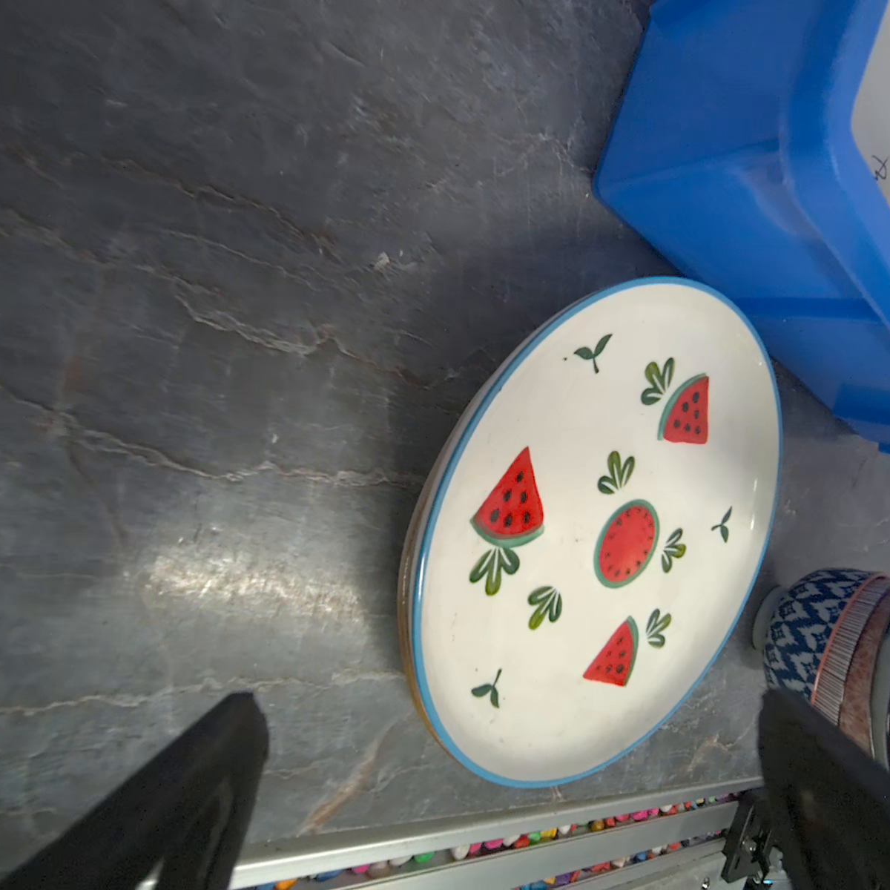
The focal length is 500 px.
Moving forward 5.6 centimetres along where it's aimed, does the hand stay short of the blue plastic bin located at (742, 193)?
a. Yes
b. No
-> a. Yes
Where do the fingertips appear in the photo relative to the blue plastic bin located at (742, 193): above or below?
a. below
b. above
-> a. below
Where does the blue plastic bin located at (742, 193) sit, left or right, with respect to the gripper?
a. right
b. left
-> a. right
